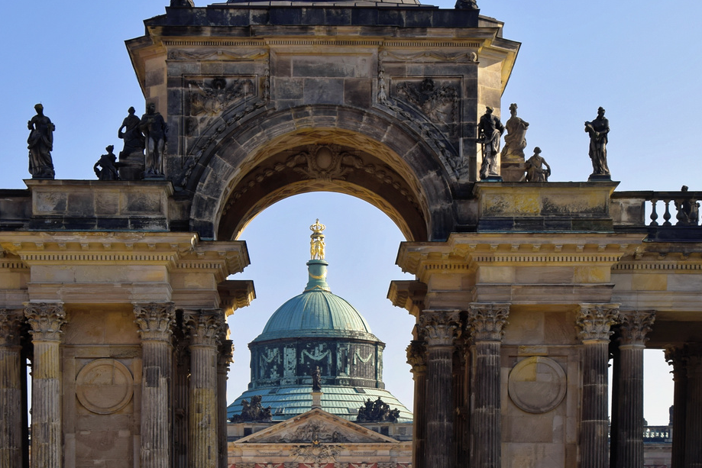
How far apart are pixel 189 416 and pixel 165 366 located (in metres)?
2.42

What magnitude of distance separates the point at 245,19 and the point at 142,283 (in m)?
9.56

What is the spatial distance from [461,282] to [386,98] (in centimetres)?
658

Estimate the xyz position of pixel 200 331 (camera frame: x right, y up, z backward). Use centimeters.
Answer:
(-490, -318, -5532)

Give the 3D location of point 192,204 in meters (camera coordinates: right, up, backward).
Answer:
(-5.18, 0.95, -55.49)

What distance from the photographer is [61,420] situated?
54468 mm

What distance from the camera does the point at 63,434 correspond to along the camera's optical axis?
54.8m

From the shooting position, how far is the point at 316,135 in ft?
188

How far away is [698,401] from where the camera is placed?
62667 mm

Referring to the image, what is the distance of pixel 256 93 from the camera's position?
185ft

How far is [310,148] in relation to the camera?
60875mm

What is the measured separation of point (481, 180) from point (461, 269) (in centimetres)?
303

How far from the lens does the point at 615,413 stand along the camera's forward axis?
56920mm

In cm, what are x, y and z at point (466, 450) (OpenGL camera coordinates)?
(386, -726, -5692)

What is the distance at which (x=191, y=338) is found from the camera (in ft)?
182

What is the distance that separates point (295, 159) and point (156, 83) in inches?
268

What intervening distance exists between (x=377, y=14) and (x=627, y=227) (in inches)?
425

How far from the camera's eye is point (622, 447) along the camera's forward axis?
5595 cm
